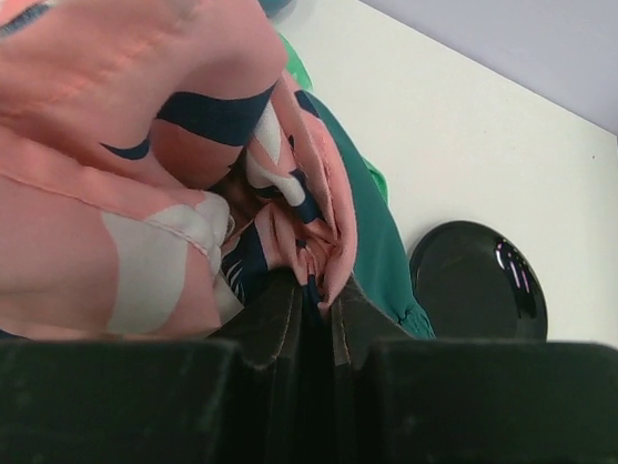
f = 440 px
Give the depth of the surface at x=269, y=274 relative to the camera.
(A) 186 millimetres
(B) 116 millimetres
(B)
How much more remote from the camera is the surface at x=474, y=61 than the surface at x=465, y=193?
(A) 91 millimetres
(B) 59 millimetres
(A)
please estimate depth for the surface at x=580, y=152
(A) 286 millimetres
(B) 533 millimetres
(C) 154 millimetres
(D) 992 millimetres
(B)
Quick sanity check: the surface at x=539, y=61 more than 400 millimetres out from the camera?
(A) Yes
(B) No
(A)
Is the surface at x=616, y=106 in excess of 900 millimetres from the lens?
(A) No
(B) Yes
(A)
